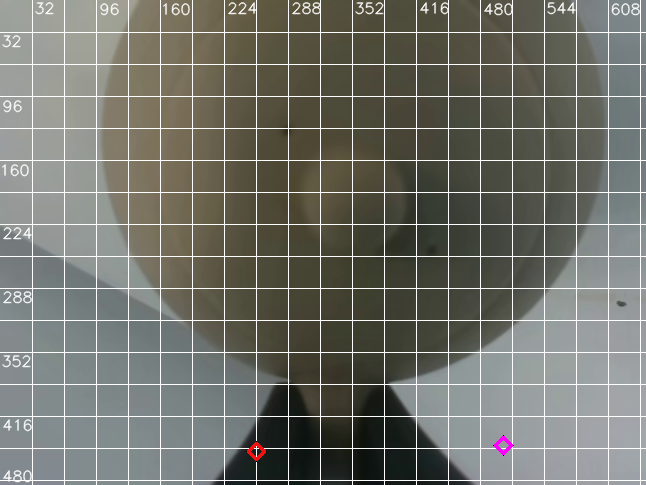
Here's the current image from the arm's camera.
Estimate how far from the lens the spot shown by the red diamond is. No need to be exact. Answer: about 8 cm
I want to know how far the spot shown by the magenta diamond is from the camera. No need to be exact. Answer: about 29 cm
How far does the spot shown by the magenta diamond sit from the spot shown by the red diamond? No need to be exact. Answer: about 26 cm
